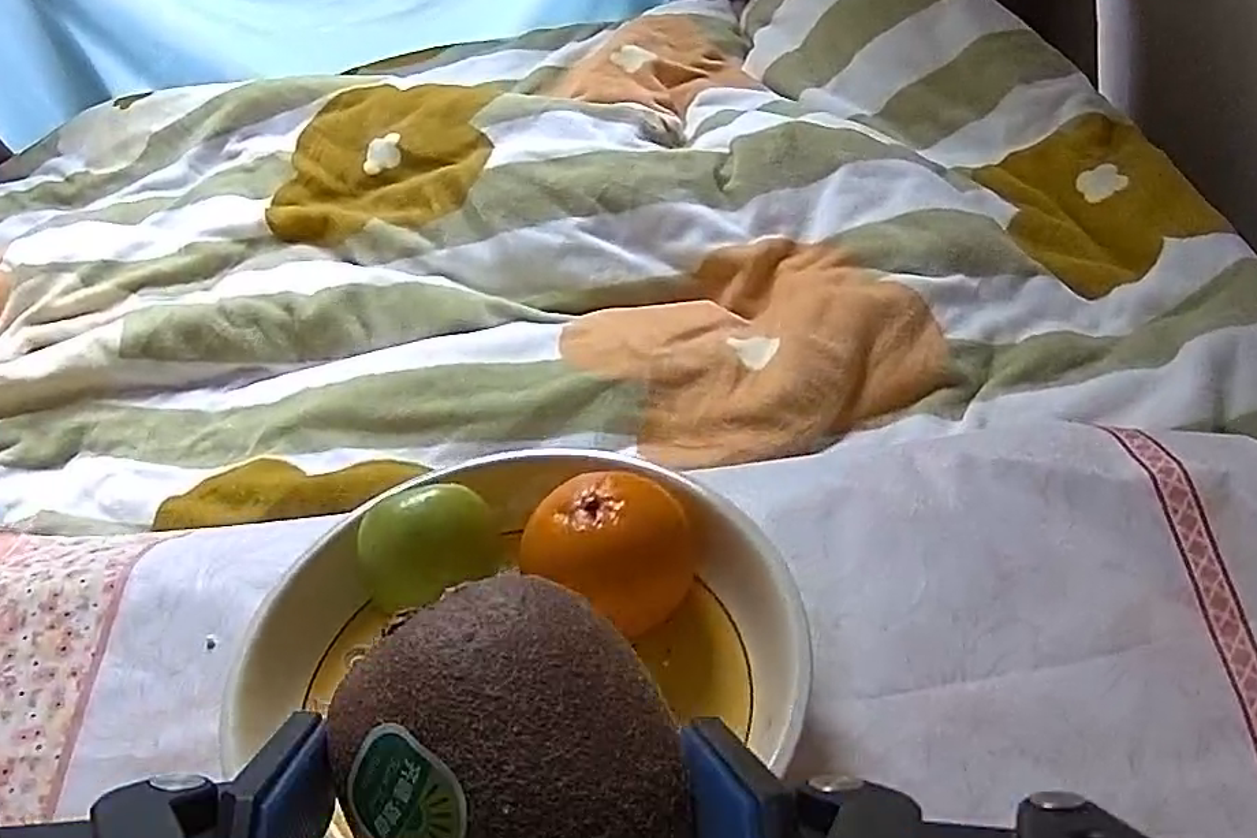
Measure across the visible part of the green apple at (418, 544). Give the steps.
True size ≈ 5.4 cm
Endpoints: (359, 564), (498, 518)
Size in the image = √((498 - 359)² + (564 - 518)²) = 146 px
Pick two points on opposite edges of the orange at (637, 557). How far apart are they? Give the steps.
True size ≈ 6.0 cm
Endpoints: (544, 496), (690, 591)
Size in the image = √((690 - 544)² + (591 - 496)²) = 174 px
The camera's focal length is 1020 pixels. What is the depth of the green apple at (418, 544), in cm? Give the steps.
Distance = focal length · true size / size in the image = 1020 · 5.4 / 146 = 37.7 cm
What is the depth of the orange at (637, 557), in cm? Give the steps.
Distance = focal length · true size / size in the image = 1020 · 6.0 / 174 = 35.2 cm
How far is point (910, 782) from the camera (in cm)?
30.6
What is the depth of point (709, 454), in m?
0.678
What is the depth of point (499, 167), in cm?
90.5
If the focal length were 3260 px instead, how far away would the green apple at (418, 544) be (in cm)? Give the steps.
Distance = focal length · true size / size in the image = 3260 · 5.4 / 146 = 120.6 cm
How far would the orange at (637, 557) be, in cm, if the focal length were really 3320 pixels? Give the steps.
Distance = focal length · true size / size in the image = 3320 · 6.0 / 174 = 114.5 cm
